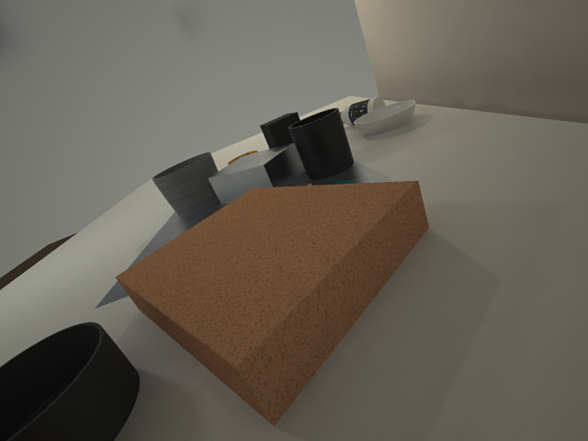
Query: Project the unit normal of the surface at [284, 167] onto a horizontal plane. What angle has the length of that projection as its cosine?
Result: around 0 deg
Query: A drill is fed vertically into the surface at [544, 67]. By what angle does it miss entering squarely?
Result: around 90 deg
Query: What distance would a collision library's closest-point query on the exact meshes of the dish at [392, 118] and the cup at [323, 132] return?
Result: around 100 millimeters
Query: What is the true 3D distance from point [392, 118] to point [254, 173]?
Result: around 283 millimeters
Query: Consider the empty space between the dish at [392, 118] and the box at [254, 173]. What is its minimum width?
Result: around 145 millimeters
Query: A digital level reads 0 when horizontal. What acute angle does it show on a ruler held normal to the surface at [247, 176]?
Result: around 0 deg
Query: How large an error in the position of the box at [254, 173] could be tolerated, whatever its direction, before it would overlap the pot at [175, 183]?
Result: around 19 millimeters
